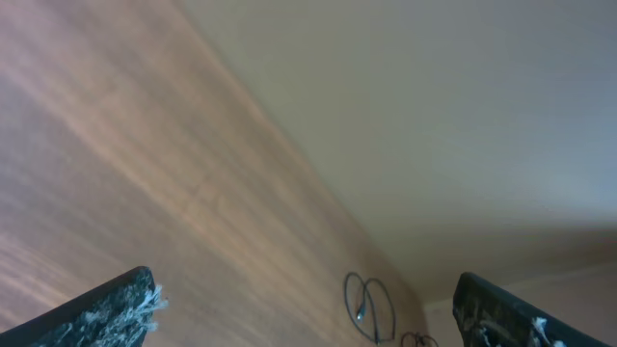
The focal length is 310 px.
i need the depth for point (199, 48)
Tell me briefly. 60.6cm.
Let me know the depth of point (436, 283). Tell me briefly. Maybe 106.2cm.
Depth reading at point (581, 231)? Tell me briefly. 85.3cm, roughly.
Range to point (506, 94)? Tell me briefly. Point (506, 94) sits about 64.5cm away.
